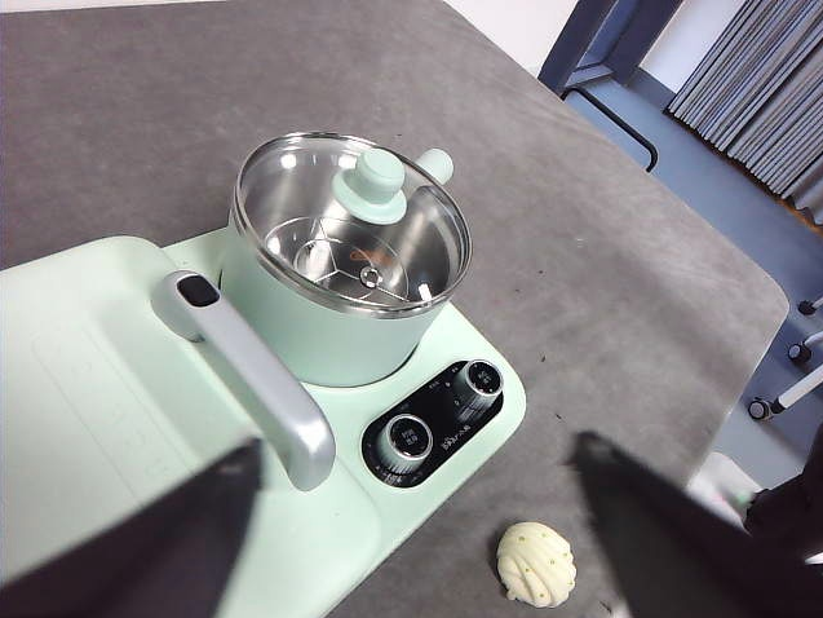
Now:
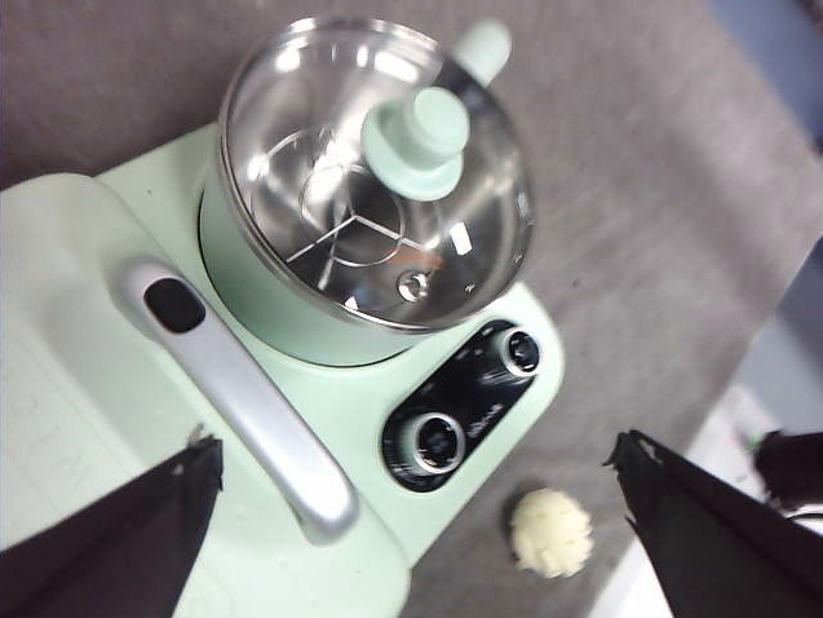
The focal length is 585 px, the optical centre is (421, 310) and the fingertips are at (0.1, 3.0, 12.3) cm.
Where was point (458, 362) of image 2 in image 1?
[430, 390]
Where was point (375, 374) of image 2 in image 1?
[360, 393]
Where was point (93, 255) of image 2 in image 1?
[142, 280]
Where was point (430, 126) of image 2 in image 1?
[376, 166]
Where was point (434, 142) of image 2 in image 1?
[381, 177]
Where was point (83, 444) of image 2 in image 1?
[123, 398]
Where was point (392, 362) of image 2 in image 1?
[375, 385]
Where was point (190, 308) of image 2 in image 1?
[209, 292]
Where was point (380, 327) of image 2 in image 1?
[350, 308]
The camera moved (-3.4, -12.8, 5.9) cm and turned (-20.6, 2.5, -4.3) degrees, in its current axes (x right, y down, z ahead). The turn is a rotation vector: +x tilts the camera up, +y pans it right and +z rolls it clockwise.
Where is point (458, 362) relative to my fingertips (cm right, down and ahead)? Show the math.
In image 1: (430, 390)
Lens distortion: small
Without the rotation = (430, 390) rotated by (20.6, -2.5, 4.3) degrees = (406, 177)
Disparity in y = 177 − 362 = -185 px
Pixels from centre = 177 − 310 = -133 px
Depth = (focal length × move down − pixels from centre × move ahead) / disparity = (585 × (-12.8) − (-133) × 5.9) / (-185) = (-7488 − (-784.7)) / (-185) = -6703.3 / (-185) = 36.2 cm
Right of the camera = (x − centre x) × depth / focal length = (458 − 421) × 36.2 / 585 = 2.3 cm
Down from the camera = (y − centre y) × depth / focal length = (362 − 310) × 36.2 / 585 = 3.2 cm
Offset = (right, down, depth) − fingertips = (2.3, 3.2, 36.2) − (0.1, 3.0, 12.3) = (2.2, 0.2, 23.9) cm
Would the fingertips close on that exact spot? no
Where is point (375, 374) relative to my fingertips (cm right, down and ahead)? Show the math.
In image 1: (360, 393)
Lens distortion: small
Without the rotation = (360, 393) rotated by (20.6, -2.5, 4.3) degrees = (335, 174)
Disparity in y = 174 − 374 = -200 px
Pixels from centre = 174 − 310 = -136 px
Depth = (focal length × move down − pixels from centre × move ahead) / disparity = (585 × (-12.8) − (-136) × 5.9) / (-200) = (-7488 − (-802.4)) / (-200) = -6685.6 / (-200) = 33.4 cm
Right of the camera = (x − centre x) × depth / focal length = (375 − 421) × 33.4 / 585 = -2.6 cm
Down from the camera = (y − centre y) × depth / focal length = (374 − 310) × 33.4 / 585 = 3.7 cm
Offset = (right, down, depth) − fingertips = (-2.6, 3.7, 33.4) − (0.1, 3.0, 12.3) = (-2.7, 0.7, 21.1) cm
Would the fingertips close on that exact spot? no
